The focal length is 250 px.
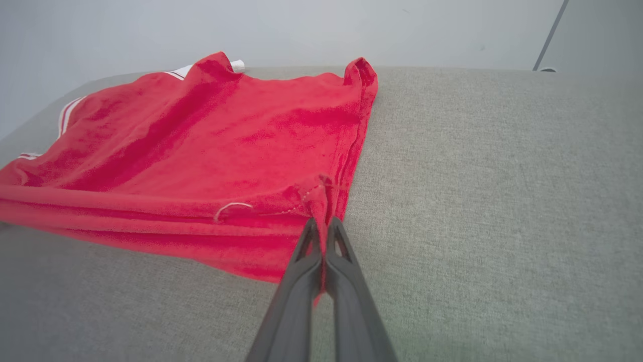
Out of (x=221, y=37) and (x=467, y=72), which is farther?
(x=221, y=37)

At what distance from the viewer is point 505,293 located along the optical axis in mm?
142

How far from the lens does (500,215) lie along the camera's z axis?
17.0 centimetres

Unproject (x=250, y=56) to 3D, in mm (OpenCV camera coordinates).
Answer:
(-158, -281, 554)

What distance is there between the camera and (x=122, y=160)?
236mm

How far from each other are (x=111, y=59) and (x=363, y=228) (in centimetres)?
80.8

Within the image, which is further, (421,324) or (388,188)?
(388,188)

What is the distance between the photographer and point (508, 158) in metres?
0.202

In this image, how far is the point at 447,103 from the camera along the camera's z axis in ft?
0.852

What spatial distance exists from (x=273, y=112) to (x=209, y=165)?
84mm

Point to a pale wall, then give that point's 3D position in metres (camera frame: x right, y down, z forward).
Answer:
[302, 29], at (-0.037, -0.304, 0.494)

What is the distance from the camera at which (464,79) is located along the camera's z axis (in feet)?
0.975

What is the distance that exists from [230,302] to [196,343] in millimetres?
30

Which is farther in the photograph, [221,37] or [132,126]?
[221,37]

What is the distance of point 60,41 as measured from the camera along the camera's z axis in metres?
0.602

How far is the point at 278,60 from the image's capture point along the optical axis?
55.1 centimetres

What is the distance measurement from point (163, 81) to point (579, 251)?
1.581ft

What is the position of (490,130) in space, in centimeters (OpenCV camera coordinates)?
(15.7, -4.6, 22.5)
